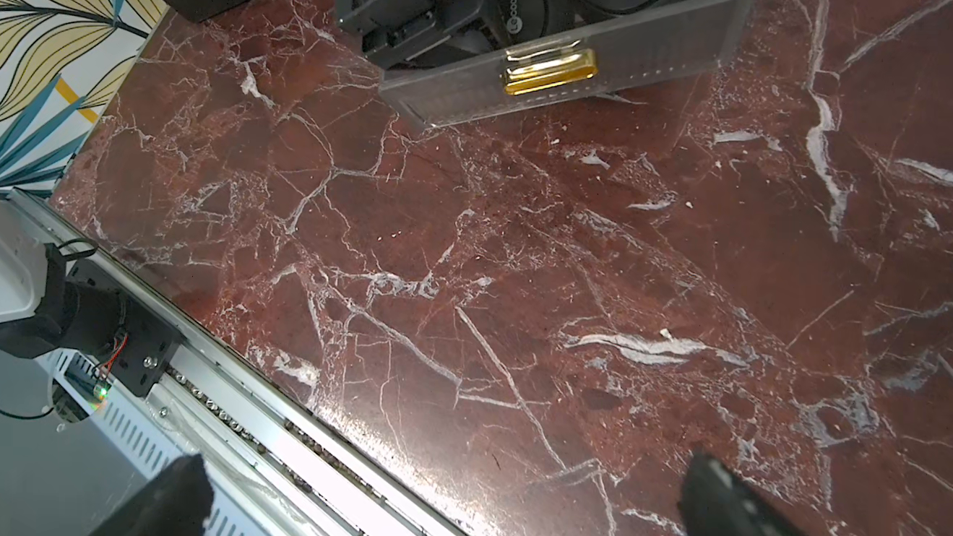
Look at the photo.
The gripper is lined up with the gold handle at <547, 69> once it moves 0.055 m right and 0.031 m up.
